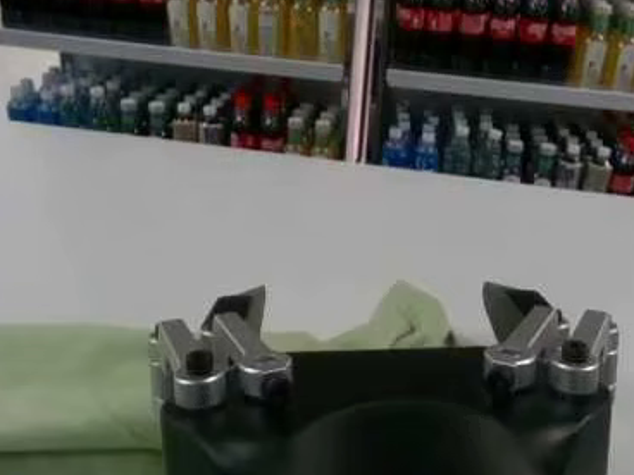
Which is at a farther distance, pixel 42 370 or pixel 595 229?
pixel 595 229

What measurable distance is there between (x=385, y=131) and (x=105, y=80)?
776 millimetres

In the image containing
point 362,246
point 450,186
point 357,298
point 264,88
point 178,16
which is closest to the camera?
point 357,298

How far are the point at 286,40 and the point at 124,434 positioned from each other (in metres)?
1.217

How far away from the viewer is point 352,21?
3.950 ft

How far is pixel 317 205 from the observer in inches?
19.89

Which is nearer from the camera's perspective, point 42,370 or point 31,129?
point 42,370

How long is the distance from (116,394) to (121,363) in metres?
0.025

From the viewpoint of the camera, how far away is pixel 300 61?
1354mm

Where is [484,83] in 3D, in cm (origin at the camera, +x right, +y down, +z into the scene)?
(38.8, -35.6, 126.9)

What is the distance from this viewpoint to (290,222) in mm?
478

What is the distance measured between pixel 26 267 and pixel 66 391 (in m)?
0.134

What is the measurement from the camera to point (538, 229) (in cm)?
48.1

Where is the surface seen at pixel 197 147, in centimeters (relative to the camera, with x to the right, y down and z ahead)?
(-12.4, -9.6, 61.9)

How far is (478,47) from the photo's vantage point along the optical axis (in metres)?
1.281

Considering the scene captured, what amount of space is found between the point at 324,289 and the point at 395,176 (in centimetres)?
21.6

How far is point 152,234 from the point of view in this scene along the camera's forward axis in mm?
454

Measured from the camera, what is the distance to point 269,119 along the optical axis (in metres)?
1.432

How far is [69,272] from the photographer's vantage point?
15.98 inches

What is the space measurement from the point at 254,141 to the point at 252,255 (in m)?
1.062

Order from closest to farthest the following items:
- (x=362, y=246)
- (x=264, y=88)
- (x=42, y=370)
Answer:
(x=42, y=370), (x=362, y=246), (x=264, y=88)

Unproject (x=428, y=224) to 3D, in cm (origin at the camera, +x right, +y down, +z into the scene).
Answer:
(9.6, -1.1, 48.3)

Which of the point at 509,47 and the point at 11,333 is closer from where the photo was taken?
the point at 11,333
